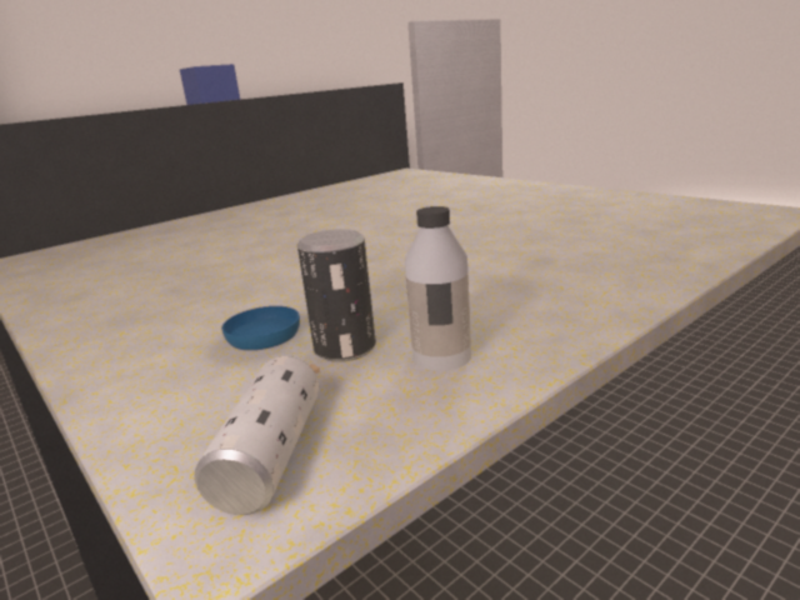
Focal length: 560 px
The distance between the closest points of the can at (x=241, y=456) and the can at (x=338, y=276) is 77 mm.
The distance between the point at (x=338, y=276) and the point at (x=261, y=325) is 174 mm.
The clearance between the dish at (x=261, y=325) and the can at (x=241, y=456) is 117 mm.
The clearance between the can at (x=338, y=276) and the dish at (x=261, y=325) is 34 mm.
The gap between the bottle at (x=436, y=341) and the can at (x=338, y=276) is 43 mm.
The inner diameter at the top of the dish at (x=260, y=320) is 83 mm.
